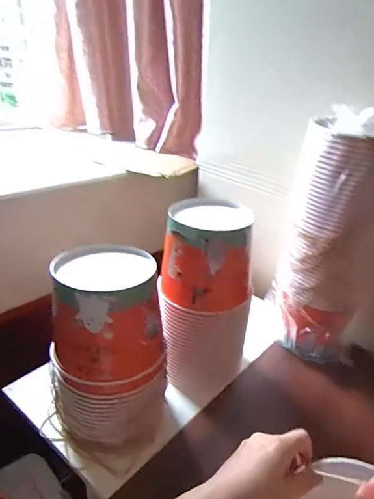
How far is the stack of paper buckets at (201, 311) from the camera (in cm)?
59.8
